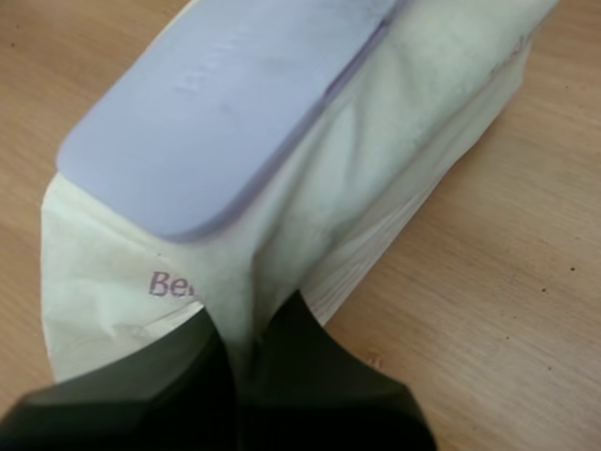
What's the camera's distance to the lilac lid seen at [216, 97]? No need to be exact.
10cm
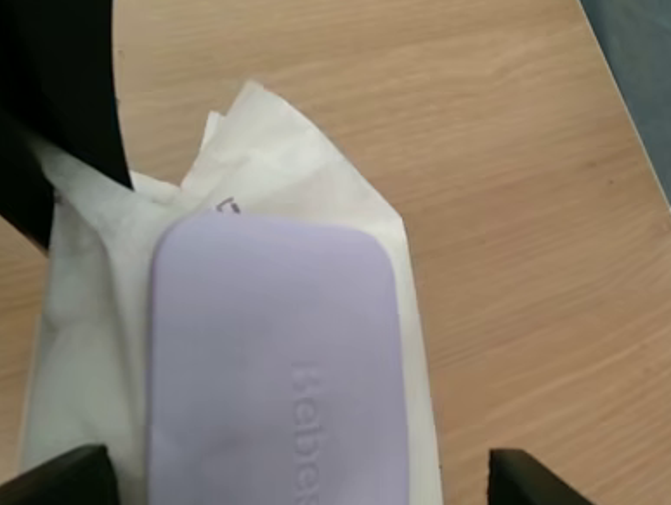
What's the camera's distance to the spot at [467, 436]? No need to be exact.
30cm
